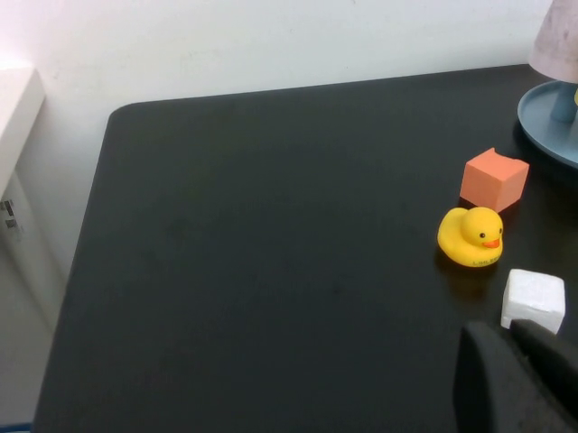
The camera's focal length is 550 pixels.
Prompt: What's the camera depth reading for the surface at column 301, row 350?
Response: The depth is 0.392 metres.

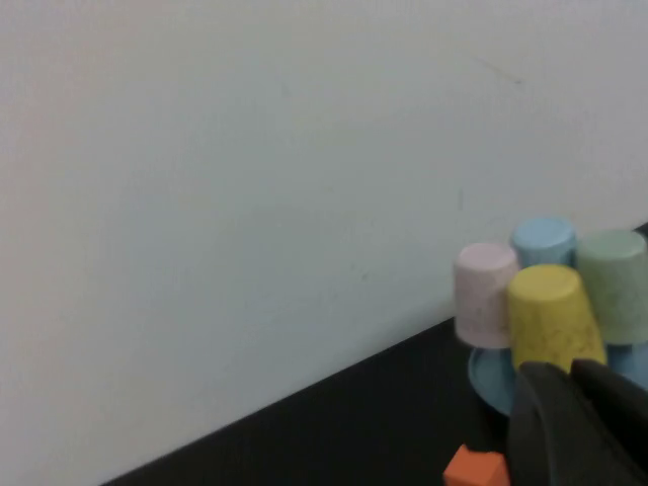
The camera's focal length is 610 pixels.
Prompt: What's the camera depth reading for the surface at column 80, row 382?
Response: The depth is 0.645 metres.

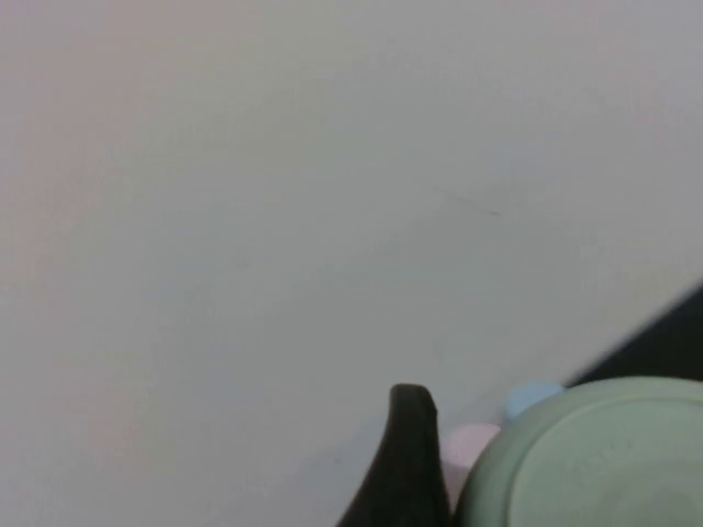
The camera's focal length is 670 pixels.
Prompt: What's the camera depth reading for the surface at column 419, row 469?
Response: The depth is 0.087 metres.

